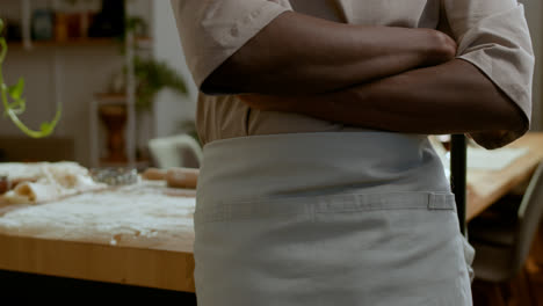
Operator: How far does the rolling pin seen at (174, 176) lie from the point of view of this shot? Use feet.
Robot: roughly 11.2 feet
